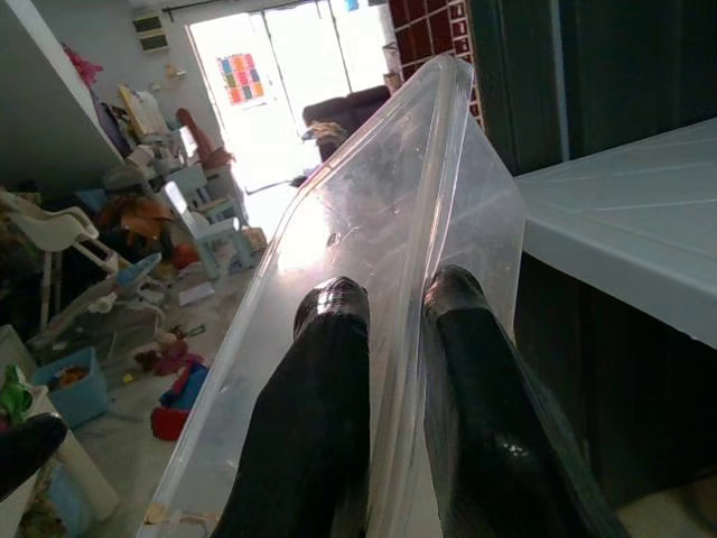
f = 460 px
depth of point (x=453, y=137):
11.8 cm.
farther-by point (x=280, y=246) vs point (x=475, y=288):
10.5 cm.
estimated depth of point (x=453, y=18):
51.8 cm.
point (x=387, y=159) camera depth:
16.3 cm.
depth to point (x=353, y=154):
17.9 cm.
